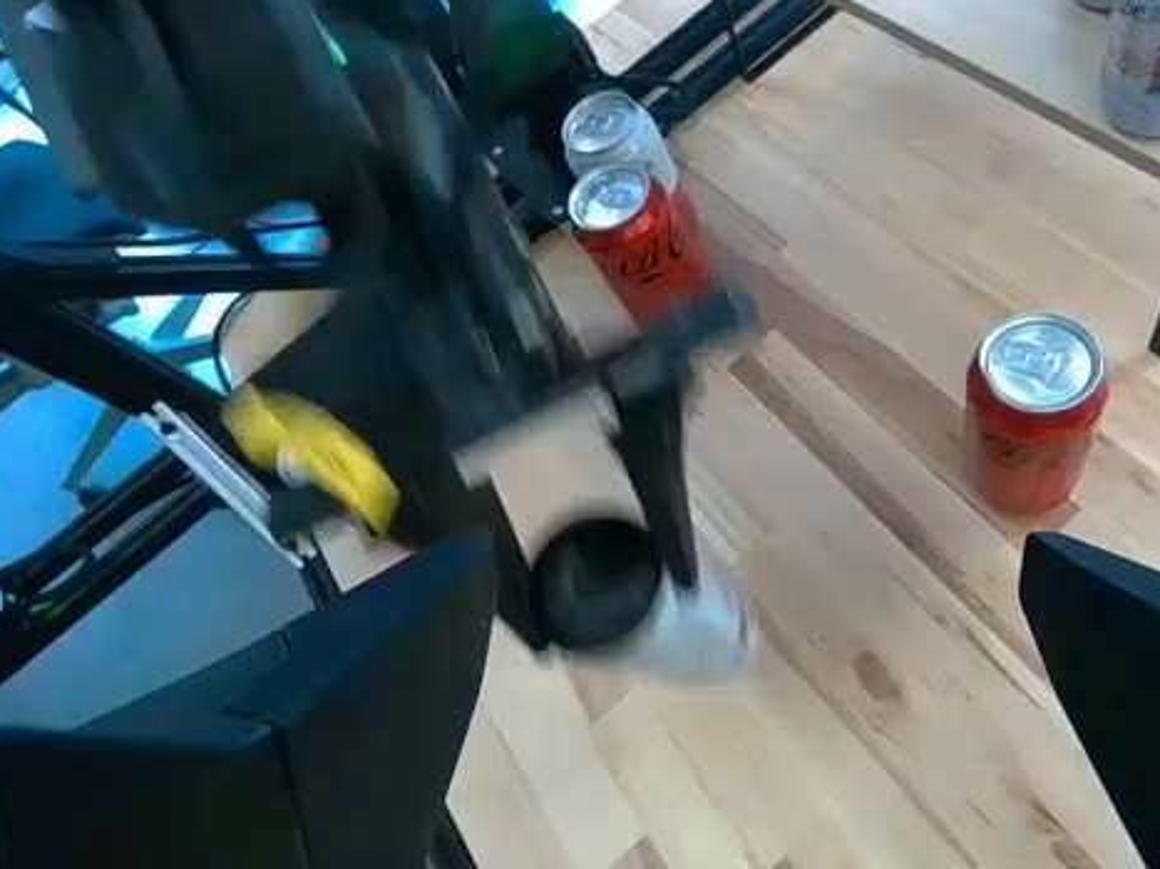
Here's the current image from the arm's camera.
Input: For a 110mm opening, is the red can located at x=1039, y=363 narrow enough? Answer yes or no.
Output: yes
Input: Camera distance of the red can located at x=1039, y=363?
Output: The red can located at x=1039, y=363 sits about 37.3cm away.
